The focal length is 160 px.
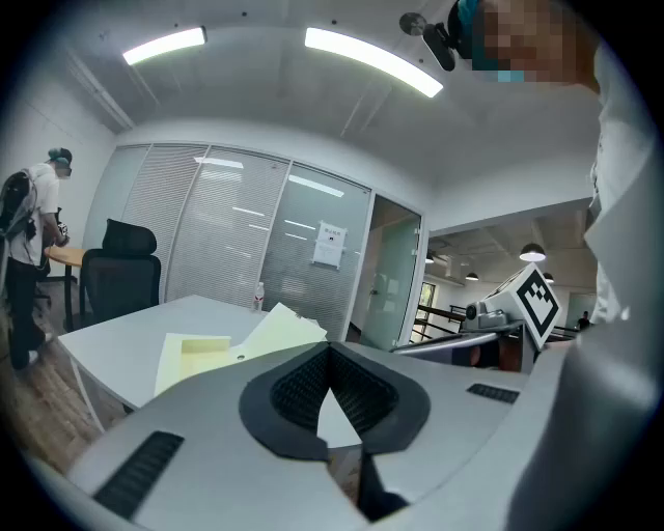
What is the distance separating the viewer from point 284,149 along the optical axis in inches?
62.65

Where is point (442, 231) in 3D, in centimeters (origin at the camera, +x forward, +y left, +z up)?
(194.3, -161.3, 49.1)

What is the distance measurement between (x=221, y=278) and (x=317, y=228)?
113.3 cm

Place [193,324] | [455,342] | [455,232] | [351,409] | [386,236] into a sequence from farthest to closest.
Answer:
[386,236]
[455,232]
[193,324]
[455,342]
[351,409]

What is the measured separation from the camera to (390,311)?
7.271ft

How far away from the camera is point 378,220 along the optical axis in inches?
95.77

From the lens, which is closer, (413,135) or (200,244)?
(200,244)

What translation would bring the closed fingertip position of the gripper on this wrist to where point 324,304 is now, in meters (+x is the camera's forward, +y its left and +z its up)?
(1.573, 0.070, -0.368)

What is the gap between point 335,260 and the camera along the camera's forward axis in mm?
1710

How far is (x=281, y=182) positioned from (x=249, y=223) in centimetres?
57.8

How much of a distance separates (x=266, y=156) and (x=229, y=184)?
0.524m

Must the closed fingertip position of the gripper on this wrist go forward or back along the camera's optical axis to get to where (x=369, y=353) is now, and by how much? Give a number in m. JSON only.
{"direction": "back", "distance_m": 0.020}

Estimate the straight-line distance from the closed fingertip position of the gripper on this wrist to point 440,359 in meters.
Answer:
0.092

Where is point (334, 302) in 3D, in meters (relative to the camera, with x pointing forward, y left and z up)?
(1.711, -0.052, -0.405)

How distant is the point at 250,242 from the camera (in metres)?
1.482

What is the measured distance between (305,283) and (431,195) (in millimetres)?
2387

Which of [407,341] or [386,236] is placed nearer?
[407,341]

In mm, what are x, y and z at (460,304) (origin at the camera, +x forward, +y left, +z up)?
(2912, -2955, -875)

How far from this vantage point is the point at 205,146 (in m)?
1.315

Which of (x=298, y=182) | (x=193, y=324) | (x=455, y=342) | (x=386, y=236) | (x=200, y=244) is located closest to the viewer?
(x=455, y=342)

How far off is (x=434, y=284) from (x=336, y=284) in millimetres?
3117

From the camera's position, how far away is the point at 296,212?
1608mm

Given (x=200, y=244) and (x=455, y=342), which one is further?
(x=200, y=244)

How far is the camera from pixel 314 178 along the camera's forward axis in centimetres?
166.7

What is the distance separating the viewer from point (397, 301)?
2145 millimetres

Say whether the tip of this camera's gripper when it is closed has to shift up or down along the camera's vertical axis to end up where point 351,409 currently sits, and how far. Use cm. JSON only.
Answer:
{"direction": "down", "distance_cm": 3.1}

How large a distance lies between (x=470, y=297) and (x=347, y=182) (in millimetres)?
3424
